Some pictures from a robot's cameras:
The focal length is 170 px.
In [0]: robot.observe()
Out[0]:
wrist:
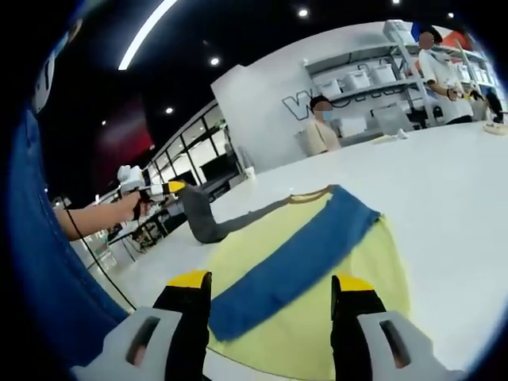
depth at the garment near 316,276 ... 193 millimeters.
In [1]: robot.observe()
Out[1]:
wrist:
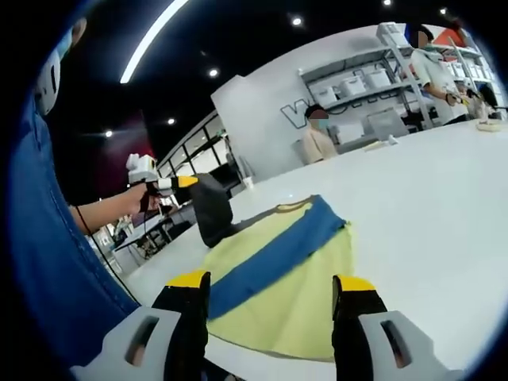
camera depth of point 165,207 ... 3148 millimeters.
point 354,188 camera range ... 436 millimeters.
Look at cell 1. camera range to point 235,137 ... 2996 millimeters.
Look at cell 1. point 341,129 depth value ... 2045 millimeters.
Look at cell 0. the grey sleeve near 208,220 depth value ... 484 millimeters.
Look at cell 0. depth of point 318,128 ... 1415 millimeters.
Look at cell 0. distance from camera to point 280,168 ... 1155 millimeters.
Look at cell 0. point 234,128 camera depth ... 2866 millimeters.
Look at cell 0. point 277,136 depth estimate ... 2770 millimeters.
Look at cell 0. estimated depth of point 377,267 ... 155 millimeters.
